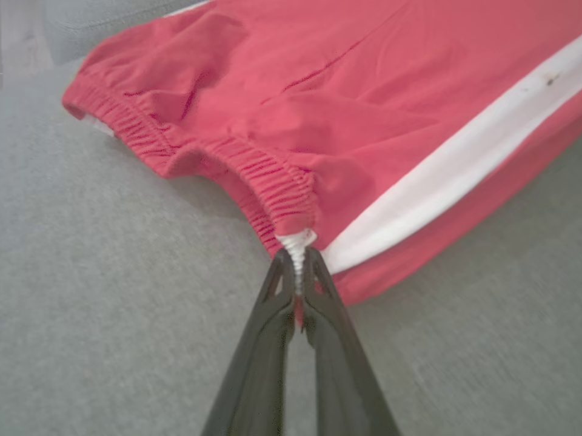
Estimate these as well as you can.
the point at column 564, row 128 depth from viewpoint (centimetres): 13.0
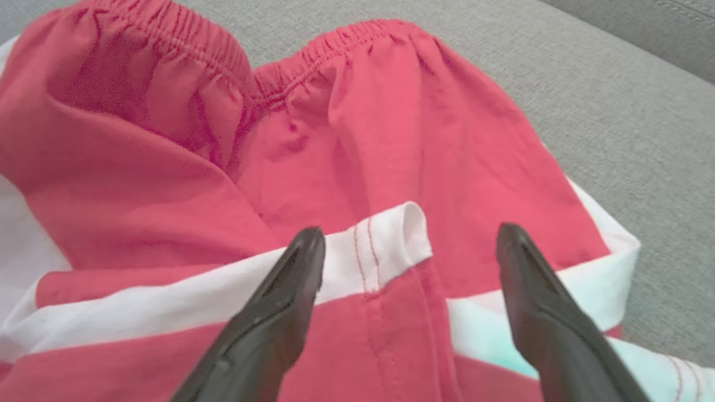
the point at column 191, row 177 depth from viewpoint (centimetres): 16.5
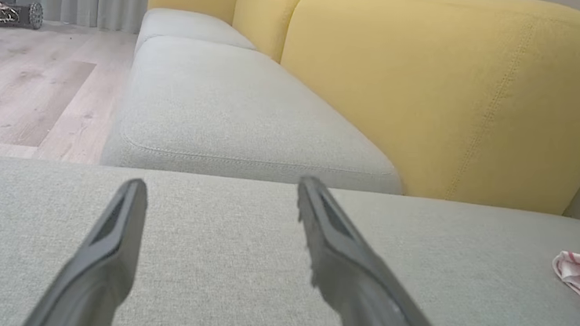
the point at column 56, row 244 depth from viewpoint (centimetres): 29.0
